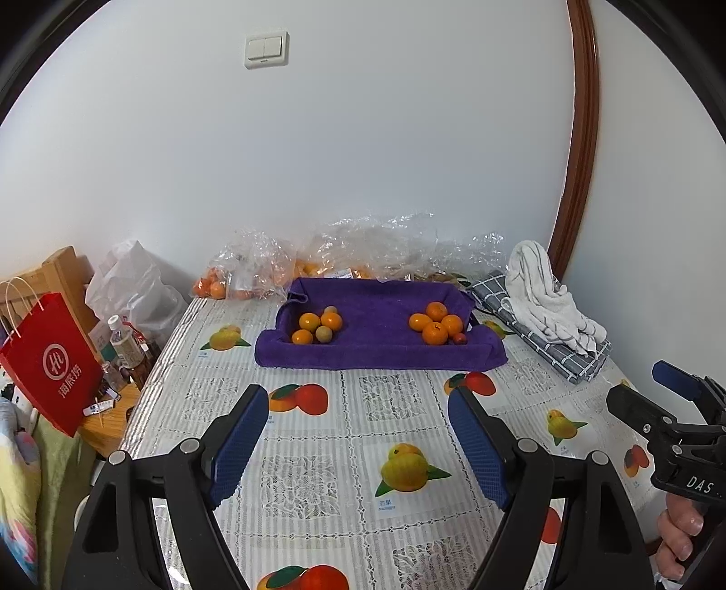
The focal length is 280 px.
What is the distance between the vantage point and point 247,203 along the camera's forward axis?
0.55 m

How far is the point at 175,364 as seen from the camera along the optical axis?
370mm

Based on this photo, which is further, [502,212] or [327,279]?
[502,212]

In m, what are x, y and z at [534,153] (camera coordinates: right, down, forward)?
(0.448, -0.414, 0.522)

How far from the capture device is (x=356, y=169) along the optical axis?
536mm

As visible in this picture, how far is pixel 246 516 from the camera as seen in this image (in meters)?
0.21

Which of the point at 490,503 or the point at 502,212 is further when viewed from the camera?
the point at 502,212

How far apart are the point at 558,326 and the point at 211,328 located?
639 mm

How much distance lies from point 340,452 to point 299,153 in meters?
0.55

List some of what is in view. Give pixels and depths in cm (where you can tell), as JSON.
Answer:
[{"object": "red paper bag", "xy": [50, 363]}, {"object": "grey checked cloth", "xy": [575, 365], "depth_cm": 37.6}, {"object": "purple towel", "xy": [377, 345]}]

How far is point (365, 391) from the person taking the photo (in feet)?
1.20

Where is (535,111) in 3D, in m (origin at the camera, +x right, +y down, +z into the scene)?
(0.438, -0.508, 0.452)

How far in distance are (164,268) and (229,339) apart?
38.4 centimetres

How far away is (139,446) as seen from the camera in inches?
9.49

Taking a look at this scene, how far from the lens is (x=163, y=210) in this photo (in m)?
0.52

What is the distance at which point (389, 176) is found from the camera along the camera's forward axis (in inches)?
21.67

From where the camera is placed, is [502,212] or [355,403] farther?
[502,212]

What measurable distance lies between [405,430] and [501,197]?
1.956 ft
